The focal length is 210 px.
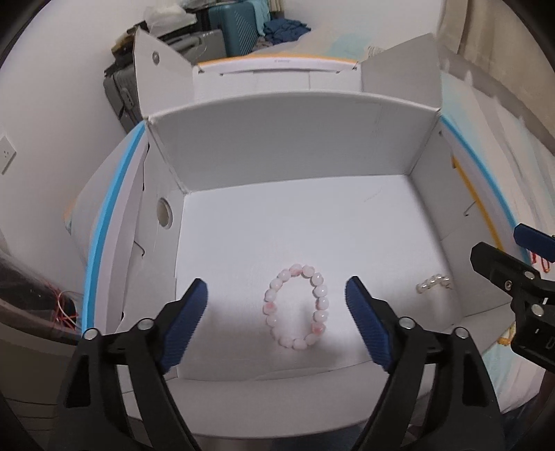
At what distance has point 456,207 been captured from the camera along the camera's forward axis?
7.19 inches

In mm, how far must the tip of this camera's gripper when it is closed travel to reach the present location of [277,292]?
74

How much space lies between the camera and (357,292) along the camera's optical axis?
0.096m

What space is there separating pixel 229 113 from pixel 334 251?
0.174 meters

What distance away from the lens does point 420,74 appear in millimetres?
183

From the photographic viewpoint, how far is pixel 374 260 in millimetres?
211

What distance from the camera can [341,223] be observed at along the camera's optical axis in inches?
9.25

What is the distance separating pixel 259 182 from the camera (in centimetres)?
26.3

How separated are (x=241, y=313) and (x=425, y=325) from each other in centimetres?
19.7

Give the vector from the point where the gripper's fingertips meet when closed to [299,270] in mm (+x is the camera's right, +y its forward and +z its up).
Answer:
(24, 79, -7)

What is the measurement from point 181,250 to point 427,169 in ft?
1.074

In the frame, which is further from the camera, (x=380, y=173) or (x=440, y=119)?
(x=380, y=173)

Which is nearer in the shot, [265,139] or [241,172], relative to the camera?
[265,139]

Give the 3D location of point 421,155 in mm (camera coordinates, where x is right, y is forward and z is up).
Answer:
(201, 234, 100)

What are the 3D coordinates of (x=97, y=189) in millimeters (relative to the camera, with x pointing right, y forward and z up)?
(-343, 297, 73)

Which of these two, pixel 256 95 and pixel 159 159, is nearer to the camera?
pixel 256 95

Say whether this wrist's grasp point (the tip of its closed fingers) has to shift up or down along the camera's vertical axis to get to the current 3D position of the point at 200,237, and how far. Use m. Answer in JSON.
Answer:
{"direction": "up", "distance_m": 0.024}

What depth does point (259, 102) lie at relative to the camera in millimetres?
171

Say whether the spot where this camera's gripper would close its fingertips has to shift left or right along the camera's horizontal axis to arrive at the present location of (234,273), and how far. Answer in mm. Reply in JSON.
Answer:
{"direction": "left", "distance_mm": 42}

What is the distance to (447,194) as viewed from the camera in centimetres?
19.7

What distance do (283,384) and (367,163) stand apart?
26.5 cm

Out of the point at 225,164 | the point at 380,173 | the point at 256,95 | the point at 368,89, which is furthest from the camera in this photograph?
the point at 368,89

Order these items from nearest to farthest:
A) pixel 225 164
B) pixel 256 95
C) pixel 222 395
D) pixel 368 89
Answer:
pixel 222 395 < pixel 256 95 < pixel 225 164 < pixel 368 89

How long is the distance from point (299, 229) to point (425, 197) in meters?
0.189

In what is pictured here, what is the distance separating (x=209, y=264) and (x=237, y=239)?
41 millimetres

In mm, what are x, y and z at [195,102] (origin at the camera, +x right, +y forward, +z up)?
(-76, 164, 117)

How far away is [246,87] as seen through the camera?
34.0 cm
